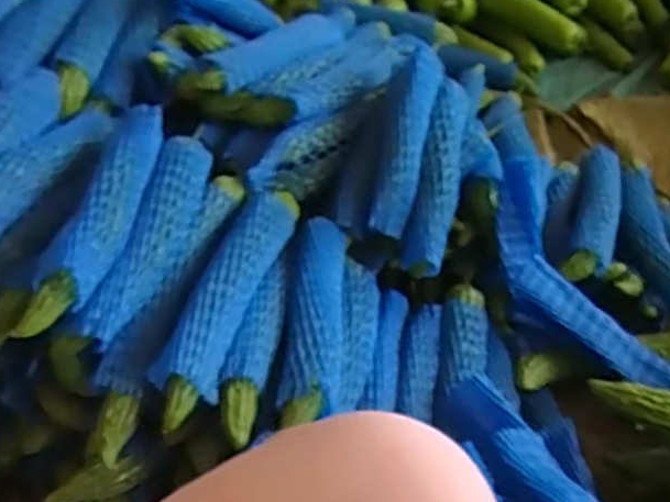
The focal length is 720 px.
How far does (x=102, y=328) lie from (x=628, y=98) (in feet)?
3.383

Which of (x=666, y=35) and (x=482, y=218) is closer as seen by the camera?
(x=482, y=218)

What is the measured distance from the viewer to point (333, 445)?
0.323m

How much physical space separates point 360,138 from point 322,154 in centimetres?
4.9

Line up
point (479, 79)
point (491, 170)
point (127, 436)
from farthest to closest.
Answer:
point (479, 79), point (491, 170), point (127, 436)

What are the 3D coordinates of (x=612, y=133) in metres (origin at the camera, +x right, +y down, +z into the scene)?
(0.449, -0.191, 1.162)

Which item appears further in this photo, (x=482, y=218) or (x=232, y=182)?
(x=482, y=218)

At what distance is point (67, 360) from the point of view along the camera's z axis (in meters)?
0.609

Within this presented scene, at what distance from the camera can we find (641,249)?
892 millimetres

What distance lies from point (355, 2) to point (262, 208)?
2.602 feet

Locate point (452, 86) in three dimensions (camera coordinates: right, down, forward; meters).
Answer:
(0.136, -0.191, 0.837)

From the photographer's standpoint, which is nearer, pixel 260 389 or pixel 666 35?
pixel 260 389

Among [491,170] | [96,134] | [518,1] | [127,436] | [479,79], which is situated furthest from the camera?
[518,1]

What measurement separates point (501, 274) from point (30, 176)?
0.529 meters

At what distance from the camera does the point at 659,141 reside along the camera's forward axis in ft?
3.798

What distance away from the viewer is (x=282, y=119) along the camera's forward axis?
0.790 meters

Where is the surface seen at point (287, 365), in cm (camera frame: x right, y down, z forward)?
(-4.1, 9.9, 62.1)

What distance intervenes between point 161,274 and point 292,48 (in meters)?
0.342

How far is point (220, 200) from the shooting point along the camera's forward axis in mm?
736

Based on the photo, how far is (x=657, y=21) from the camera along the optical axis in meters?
1.397

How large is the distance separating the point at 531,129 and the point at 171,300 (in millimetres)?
767

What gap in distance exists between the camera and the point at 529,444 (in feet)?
2.113

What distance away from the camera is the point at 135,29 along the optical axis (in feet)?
2.833
